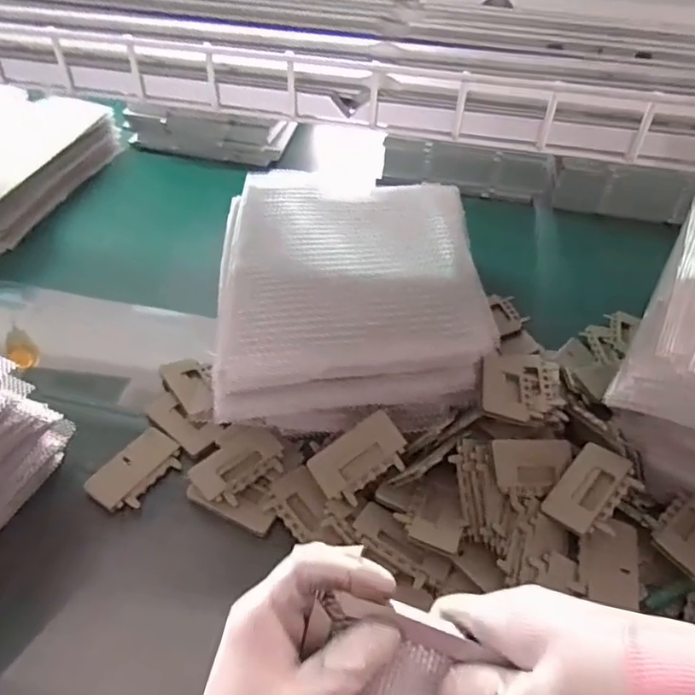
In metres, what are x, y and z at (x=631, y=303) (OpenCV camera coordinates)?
(0.361, -0.056, 0.737)

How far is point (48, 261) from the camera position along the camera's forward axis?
103.4cm

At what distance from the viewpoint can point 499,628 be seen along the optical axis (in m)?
0.266

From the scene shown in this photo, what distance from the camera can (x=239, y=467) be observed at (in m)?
0.550

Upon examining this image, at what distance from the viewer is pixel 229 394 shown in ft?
1.802

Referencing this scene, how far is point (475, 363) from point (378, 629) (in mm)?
340

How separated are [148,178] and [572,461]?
0.882 meters

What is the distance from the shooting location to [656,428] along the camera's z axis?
540 millimetres

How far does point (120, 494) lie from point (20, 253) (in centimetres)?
64.1

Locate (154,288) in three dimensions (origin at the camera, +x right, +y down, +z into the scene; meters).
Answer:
(-0.390, -0.120, 1.174)

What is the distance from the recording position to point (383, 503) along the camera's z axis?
20.23 inches

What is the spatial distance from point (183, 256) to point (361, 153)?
41.2cm

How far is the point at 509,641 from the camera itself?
0.261m

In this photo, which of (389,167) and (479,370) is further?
(389,167)

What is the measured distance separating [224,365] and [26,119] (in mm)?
781

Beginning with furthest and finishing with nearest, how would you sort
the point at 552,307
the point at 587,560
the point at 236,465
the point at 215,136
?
the point at 215,136 → the point at 552,307 → the point at 236,465 → the point at 587,560

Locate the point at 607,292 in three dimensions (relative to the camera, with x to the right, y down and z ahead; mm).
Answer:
(340, -72, 758)

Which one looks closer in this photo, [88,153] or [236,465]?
[236,465]

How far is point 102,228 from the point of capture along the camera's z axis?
1.062 metres

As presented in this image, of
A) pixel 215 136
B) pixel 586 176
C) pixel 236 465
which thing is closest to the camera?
pixel 236 465

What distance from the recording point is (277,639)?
270 mm

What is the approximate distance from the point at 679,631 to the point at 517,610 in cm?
6.6

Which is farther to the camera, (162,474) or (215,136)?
(215,136)
